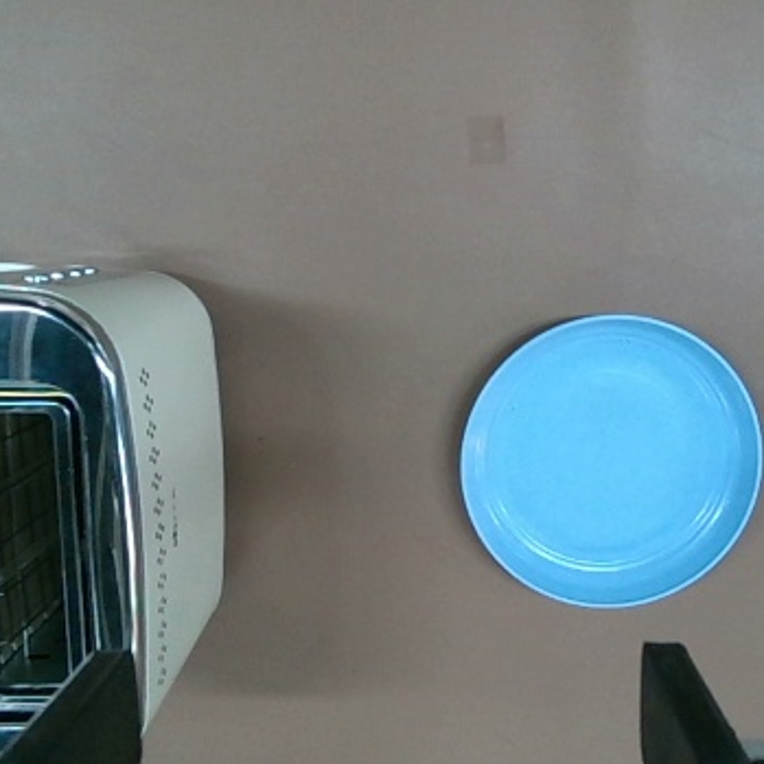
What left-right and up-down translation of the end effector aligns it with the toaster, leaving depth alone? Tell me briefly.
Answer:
About 16.2 centimeters left and 2.6 centimeters up.
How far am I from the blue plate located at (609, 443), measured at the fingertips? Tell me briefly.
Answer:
42.1 centimeters.
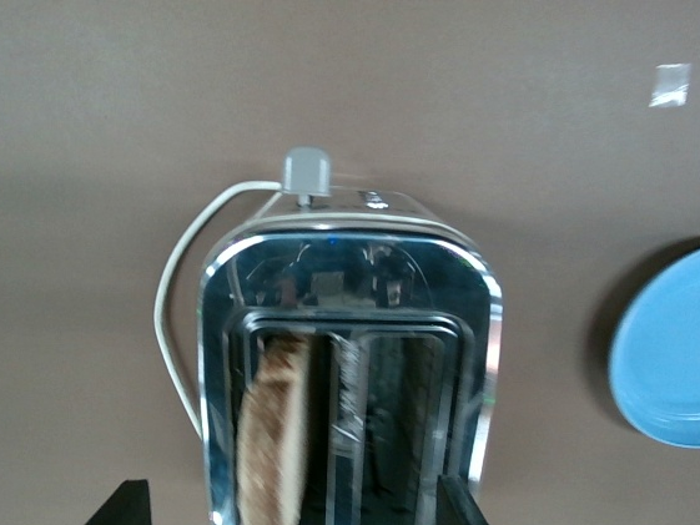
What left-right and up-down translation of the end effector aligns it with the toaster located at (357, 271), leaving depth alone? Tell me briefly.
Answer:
About 2.4 centimeters right and 7.2 centimeters up.
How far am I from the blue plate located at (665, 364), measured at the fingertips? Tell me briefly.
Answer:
41.7 centimeters.
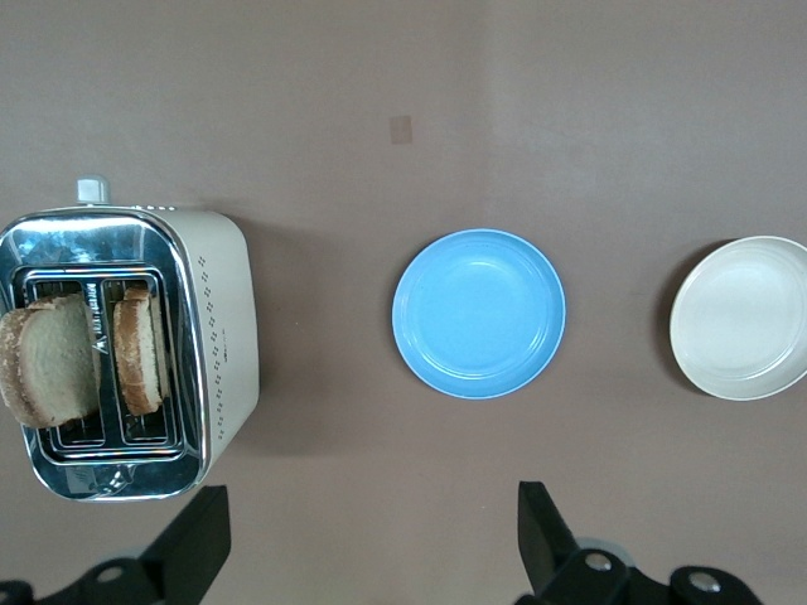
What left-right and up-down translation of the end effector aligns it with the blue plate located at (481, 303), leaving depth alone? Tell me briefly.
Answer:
About 9.5 centimeters right and 3.2 centimeters up.
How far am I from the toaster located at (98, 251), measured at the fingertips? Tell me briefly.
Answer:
32.8 centimeters.
